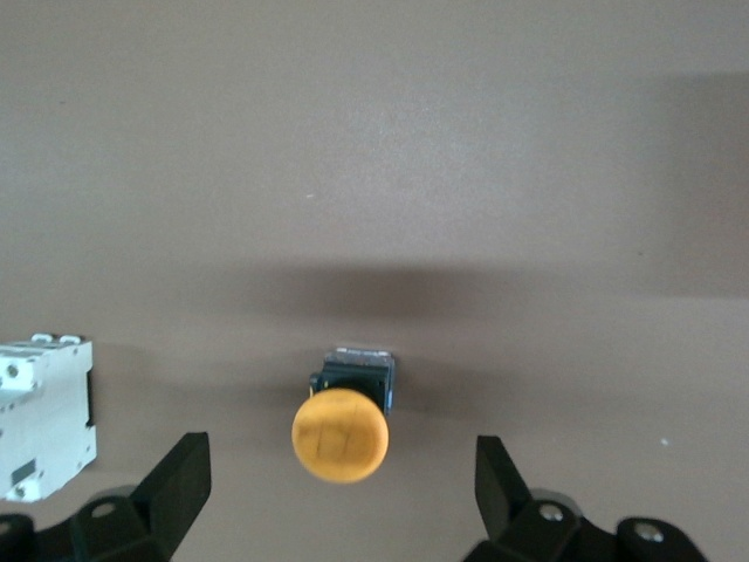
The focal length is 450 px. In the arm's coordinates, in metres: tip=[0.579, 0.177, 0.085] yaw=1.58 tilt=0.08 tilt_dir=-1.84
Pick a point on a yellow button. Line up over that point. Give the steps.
Yellow button: pixel (339, 430)
Going straight down, the gripper lands at: (352, 431)
Offset right in the picture ≈ -0.005 m
Offset up in the picture ≈ 0.000 m
Picture right, in the arm's axes = (cos(yaw), sin(yaw)) = (cos(1.58), sin(1.58)) = (-0.009, 1.000)
Picture up, in the arm's axes = (-sin(yaw), cos(yaw)) = (-1.000, -0.009)
Move = offset right × picture right + offset up × picture up = -0.005 × (-0.009, 1.000) + 0.000 × (-1.000, -0.009) = (0.000, -0.005) m
New position = tip + move = (0.579, 0.177) + (0.000, -0.005) = (0.579, 0.172) m
Distance to move = √(0.000² + (-0.005)²) = 0.005 m
Already lined up (within 0.02 m)? 0.005 < 0.02, so yes
